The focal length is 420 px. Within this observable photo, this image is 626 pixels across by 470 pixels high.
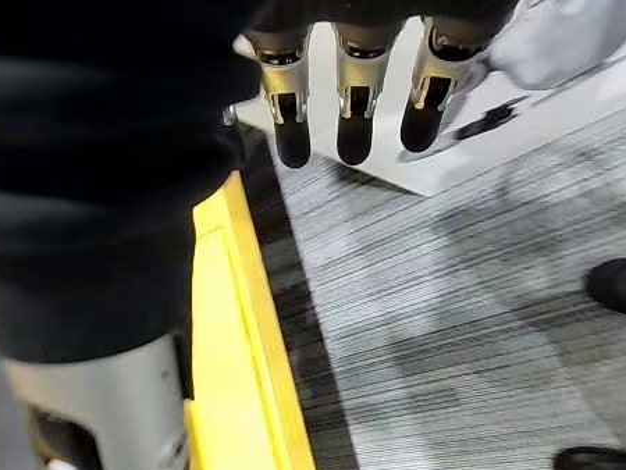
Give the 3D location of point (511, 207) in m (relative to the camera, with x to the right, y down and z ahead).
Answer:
(0.253, -0.034, 0.525)

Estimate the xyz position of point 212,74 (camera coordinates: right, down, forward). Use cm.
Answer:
(-1.2, -1.8, 4.8)

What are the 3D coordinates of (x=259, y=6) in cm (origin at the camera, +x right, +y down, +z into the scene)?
(-0.6, -2.7, 4.9)

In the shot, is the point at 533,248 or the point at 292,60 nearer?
the point at 292,60

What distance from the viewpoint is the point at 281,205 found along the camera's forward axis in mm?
741

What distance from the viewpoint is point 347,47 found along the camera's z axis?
0.115 m

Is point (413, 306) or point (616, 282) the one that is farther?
point (413, 306)

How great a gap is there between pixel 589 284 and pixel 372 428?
0.368m

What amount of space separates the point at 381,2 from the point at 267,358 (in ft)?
1.612

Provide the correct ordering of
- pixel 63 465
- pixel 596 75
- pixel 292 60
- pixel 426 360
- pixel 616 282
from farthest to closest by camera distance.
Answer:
1. pixel 426 360
2. pixel 616 282
3. pixel 596 75
4. pixel 292 60
5. pixel 63 465

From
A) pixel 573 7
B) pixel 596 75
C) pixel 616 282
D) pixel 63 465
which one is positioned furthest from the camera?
pixel 616 282

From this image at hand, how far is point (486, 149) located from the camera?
475 mm

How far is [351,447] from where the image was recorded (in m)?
0.656

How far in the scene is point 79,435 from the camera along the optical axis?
6.4 cm

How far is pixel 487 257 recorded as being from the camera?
1.773 ft

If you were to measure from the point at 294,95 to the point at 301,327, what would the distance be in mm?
613

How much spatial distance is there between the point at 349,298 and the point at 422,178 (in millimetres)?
238

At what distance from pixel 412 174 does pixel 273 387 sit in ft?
0.997

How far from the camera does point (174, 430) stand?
74mm

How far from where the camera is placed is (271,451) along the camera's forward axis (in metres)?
0.480

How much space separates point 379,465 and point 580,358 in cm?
33.0

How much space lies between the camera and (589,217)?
0.477 metres

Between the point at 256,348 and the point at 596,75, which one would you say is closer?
the point at 596,75
